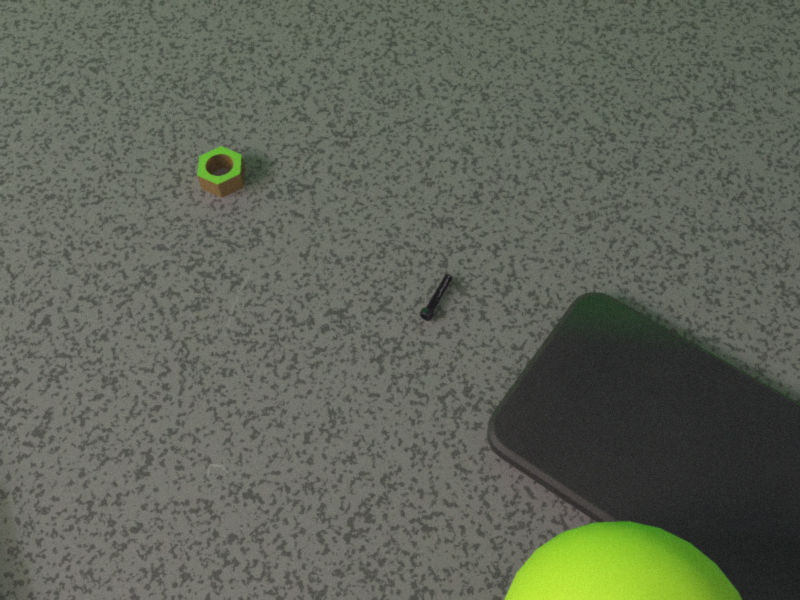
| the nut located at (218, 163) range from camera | 32.0 cm. |
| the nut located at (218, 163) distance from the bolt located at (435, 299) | 10.2 cm. |
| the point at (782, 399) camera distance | 26.1 cm. |
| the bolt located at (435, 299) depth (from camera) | 28.7 cm. |
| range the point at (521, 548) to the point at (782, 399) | 9.5 cm. |
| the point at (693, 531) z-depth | 24.1 cm. |
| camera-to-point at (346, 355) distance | 28.1 cm. |
